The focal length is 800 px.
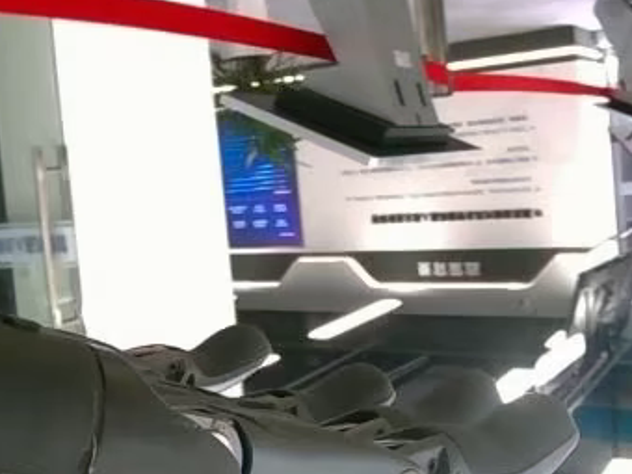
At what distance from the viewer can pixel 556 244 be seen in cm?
772.6

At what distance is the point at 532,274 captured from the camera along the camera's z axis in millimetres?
7846

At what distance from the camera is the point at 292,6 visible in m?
4.552

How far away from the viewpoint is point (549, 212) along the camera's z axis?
7720mm

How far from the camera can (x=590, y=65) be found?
7.601 meters

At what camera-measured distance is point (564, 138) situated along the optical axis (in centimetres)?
757.4
